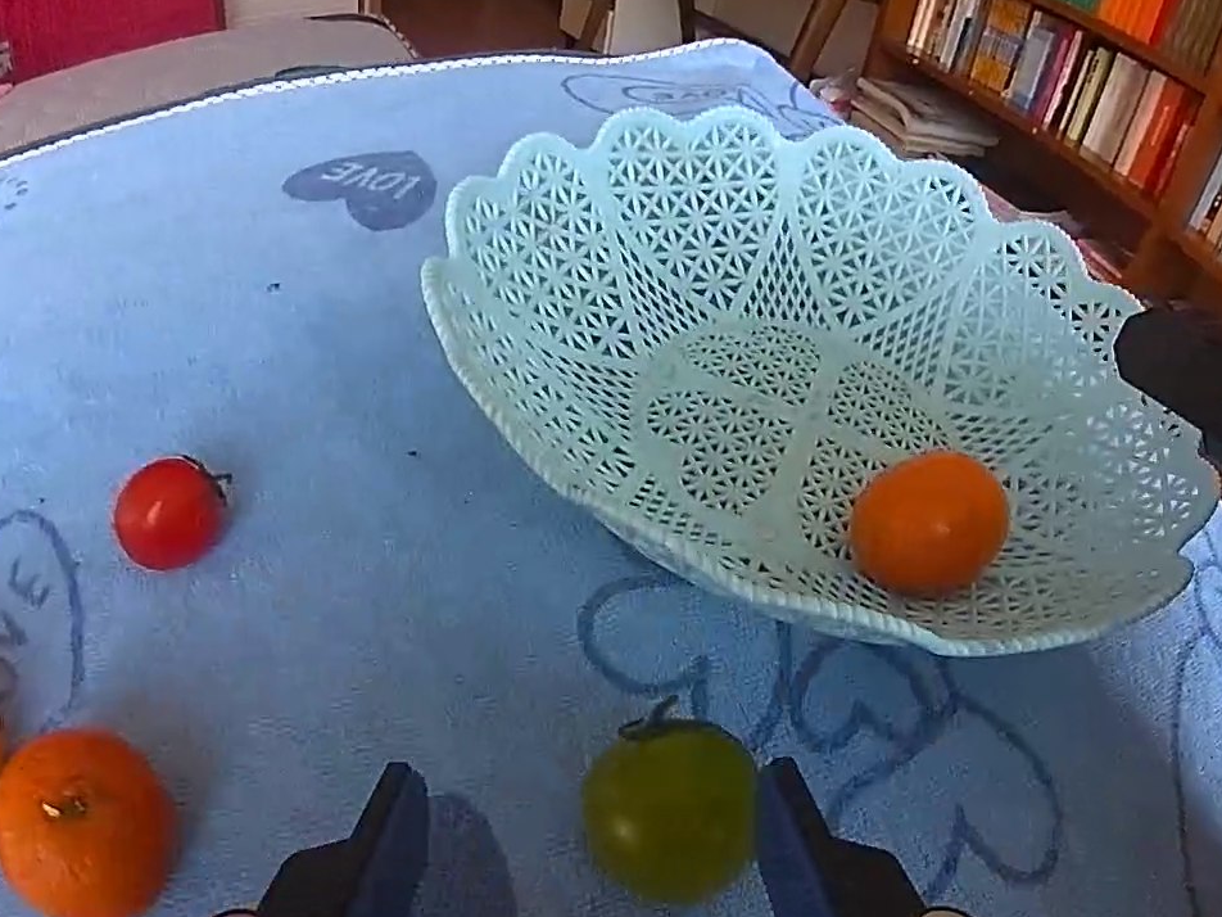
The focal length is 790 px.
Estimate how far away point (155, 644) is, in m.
0.166
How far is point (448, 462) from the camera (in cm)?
20.8
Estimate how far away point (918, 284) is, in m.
0.250
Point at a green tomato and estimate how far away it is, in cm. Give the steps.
Position in the image: (673, 793)
Opposite edges: (623, 885), (725, 732)
Span in pixels = √((725 - 623)² + (885 - 732)²) = 184 px
Actual span ≈ 3.3 cm
Distance = focal length × actual span / span in pixels = 790 × 3.3 / 184 = 14.2 cm
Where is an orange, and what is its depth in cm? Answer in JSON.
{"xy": [81, 816], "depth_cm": 11.4}
